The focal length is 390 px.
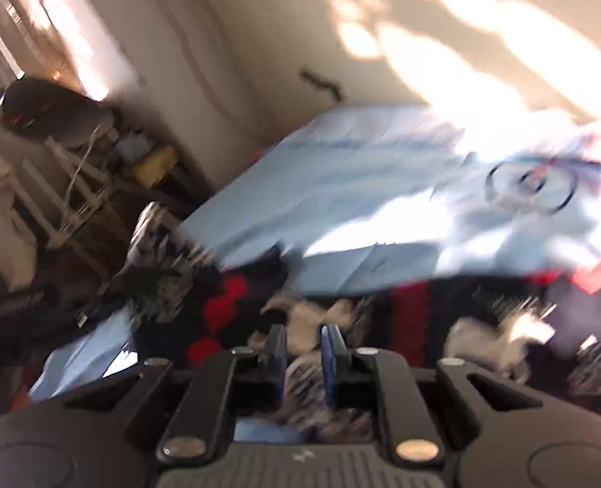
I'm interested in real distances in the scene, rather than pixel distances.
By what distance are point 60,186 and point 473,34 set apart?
682mm

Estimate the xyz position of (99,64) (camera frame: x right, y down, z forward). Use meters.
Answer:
(-0.369, -0.329, 0.611)

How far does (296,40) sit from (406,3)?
0.621 feet

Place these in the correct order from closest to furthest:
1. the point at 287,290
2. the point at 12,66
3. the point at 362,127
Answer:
the point at 287,290 → the point at 362,127 → the point at 12,66

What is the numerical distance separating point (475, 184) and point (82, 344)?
445mm

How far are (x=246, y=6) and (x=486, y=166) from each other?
0.40 m

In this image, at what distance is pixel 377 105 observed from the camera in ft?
1.57

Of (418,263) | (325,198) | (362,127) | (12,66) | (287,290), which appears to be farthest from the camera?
(12,66)

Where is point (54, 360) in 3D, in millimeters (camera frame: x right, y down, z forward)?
(-299, 142, 403)

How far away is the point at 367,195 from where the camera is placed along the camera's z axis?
1.189 ft

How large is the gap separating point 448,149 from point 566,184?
0.13 m

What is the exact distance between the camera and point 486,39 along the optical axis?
30.5 cm

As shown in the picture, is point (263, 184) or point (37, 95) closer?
point (263, 184)

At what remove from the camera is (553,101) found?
0.30m

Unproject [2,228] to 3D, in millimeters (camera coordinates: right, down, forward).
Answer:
(-501, -26, 533)

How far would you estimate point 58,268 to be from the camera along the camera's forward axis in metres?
0.60

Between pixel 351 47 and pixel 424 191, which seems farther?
pixel 351 47

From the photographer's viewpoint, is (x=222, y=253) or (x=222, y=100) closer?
(x=222, y=253)

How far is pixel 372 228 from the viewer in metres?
0.32

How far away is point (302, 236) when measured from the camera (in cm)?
35.8

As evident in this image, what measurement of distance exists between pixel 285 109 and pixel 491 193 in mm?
410

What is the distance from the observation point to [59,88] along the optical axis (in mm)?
591

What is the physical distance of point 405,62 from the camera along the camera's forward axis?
395mm
